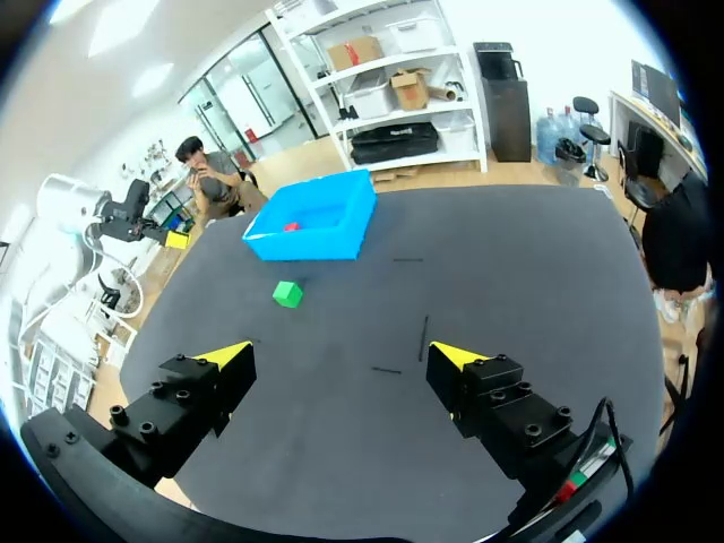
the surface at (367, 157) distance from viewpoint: 181.2 cm
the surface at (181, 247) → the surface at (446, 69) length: 206.6 cm
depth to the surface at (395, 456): 18.1 cm
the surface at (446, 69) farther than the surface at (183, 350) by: 89.9 cm
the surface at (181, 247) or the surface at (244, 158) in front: the surface at (181, 247)
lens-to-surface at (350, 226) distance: 35.7 cm
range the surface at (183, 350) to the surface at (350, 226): 43.1 cm
